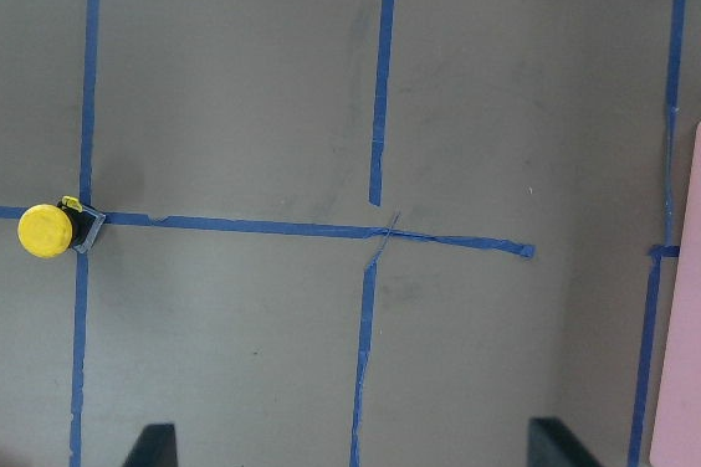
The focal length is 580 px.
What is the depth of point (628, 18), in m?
0.47
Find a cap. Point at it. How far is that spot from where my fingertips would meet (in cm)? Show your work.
Where the fingertips would meet: pixel (348, 434), depth ≈ 16.0 cm
Cap: pixel (45, 225), depth ≈ 41.2 cm
Forward = object depth - fingertip depth = 41.2 - 16.0 = 25.2 cm
Right of the fingertips ≈ -19.8 cm
Down from the fingertips ≈ -5.9 cm
Distance = √(forward² + right² + down²) = √(25.2² + (-19.8)² + (-5.9)²) = 32.6 cm
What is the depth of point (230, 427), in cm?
49.3
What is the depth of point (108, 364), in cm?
49.3
